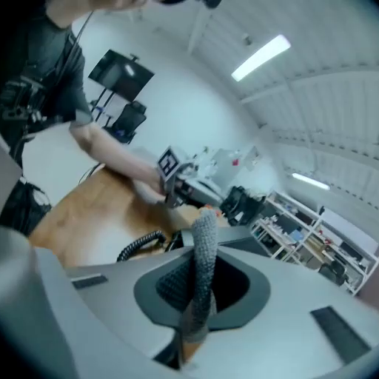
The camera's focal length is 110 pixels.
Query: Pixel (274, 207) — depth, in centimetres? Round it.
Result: around 325 cm
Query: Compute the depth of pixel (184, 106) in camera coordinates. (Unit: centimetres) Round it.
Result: around 219 cm
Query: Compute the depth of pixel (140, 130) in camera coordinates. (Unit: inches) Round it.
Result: around 89 in
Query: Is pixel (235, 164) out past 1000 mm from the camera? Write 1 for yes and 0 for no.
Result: 1
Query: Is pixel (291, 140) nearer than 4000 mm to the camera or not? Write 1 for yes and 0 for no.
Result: 1
